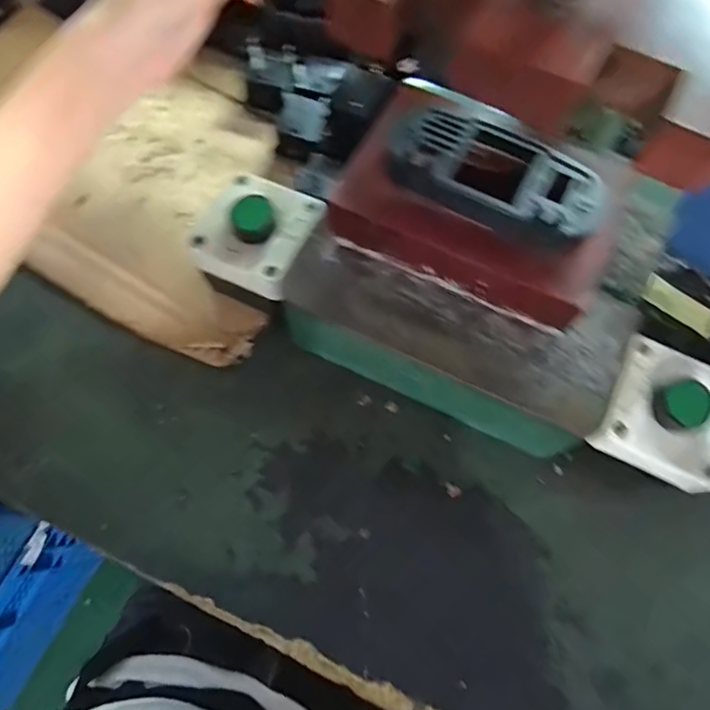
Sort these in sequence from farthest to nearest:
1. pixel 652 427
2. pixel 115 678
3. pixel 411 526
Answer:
pixel 115 678, pixel 411 526, pixel 652 427

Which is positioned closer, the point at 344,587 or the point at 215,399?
the point at 344,587

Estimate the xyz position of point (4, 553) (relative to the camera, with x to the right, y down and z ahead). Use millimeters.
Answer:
(-470, 267, 651)

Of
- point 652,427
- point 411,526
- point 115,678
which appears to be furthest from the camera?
point 115,678

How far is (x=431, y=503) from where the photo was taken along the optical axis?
0.996 feet

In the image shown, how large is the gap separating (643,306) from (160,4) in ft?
1.20

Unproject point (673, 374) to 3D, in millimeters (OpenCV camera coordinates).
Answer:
(176, 11, 268)

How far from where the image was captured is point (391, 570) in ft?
0.95

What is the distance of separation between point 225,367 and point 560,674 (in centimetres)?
26.9

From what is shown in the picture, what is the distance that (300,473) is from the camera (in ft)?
1.01

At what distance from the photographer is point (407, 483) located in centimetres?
30.6

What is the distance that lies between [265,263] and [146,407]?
0.12 meters

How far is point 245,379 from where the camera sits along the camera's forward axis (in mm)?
326

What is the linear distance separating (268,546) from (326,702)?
0.17 metres

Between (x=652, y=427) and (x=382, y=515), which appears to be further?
(x=382, y=515)

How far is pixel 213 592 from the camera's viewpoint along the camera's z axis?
0.28 meters

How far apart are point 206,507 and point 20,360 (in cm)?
15.8

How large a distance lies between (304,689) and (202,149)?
42.3 centimetres

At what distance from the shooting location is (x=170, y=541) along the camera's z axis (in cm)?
29.2

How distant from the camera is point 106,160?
37.2 cm

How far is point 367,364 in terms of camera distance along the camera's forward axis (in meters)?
0.31

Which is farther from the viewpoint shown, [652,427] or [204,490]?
[204,490]

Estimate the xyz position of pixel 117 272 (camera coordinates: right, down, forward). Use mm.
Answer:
(-169, -59, 347)
